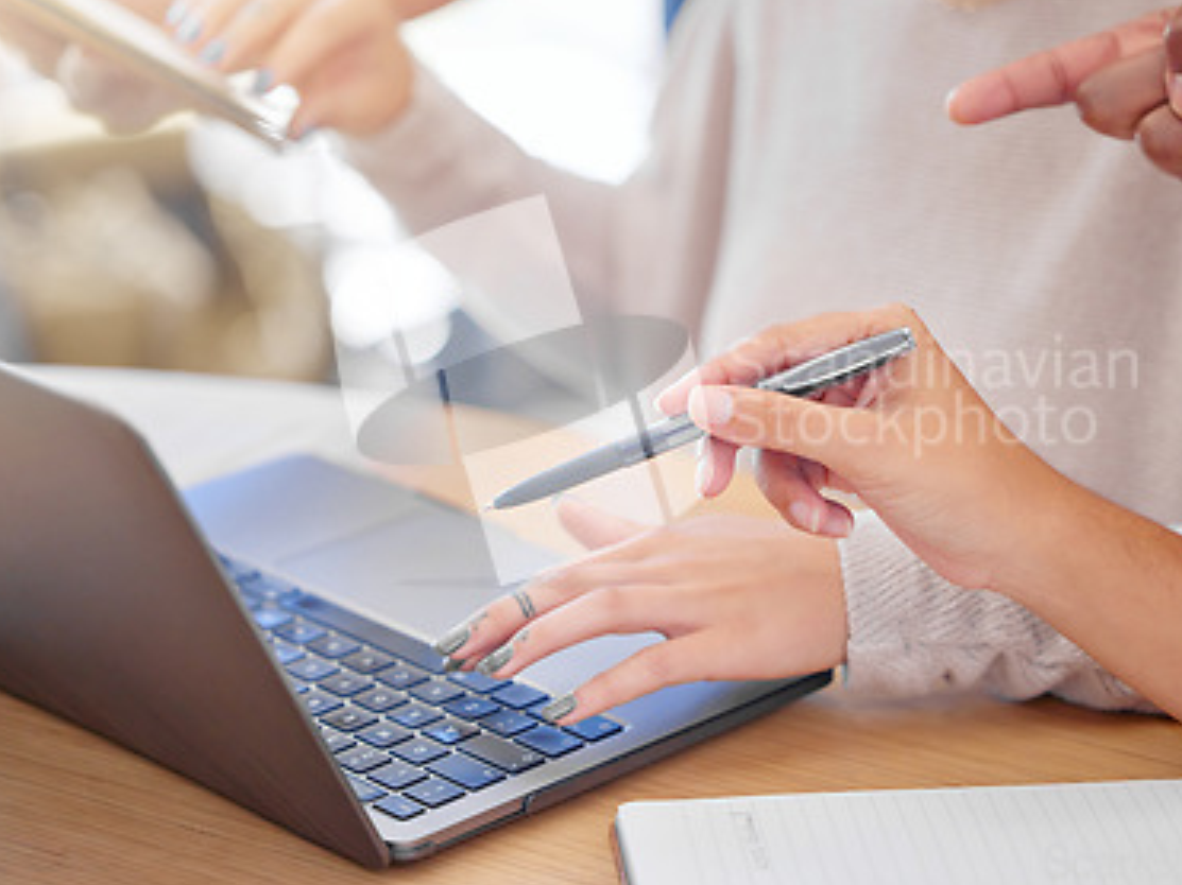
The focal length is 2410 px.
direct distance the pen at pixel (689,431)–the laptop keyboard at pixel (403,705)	0.148 m
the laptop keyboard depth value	0.850 m
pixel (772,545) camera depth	0.897 m
